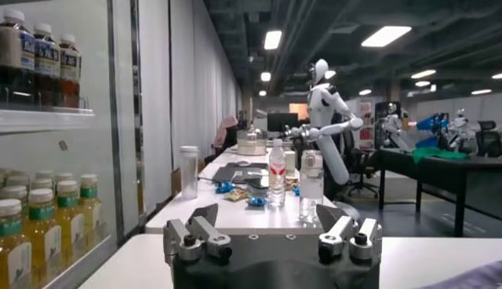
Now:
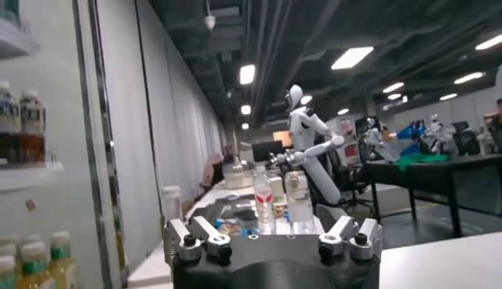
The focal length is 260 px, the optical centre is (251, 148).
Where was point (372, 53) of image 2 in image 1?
[408, 34]
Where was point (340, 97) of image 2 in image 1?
[364, 77]
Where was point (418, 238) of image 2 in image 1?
[418, 229]
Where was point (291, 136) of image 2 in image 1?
[309, 111]
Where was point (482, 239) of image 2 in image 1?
[484, 241]
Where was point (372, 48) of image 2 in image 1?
[409, 28]
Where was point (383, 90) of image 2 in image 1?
[412, 75]
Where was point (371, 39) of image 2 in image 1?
[411, 18]
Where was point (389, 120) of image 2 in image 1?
[411, 108]
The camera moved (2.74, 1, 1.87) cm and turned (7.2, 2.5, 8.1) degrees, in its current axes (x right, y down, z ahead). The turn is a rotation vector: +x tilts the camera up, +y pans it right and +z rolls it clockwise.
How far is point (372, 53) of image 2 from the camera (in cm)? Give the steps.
Match in image 1: (408, 34)
Lens distortion: small
Corrected for the turn = (408, 34) rotated by (-7.2, -2.5, -8.1) degrees = (372, 55)
Disparity in y = 55 − 53 = 2 px, too small to triangulate
Depth ≈ 675.5 cm
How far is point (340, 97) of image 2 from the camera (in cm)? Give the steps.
Match in image 1: (364, 77)
Lens distortion: small
Corrected for the turn = (364, 77) rotated by (-7.2, -2.5, -8.1) degrees = (339, 98)
Disparity in x = 339 − 340 = -1 px, too small to triangulate
Depth ≈ 810.7 cm
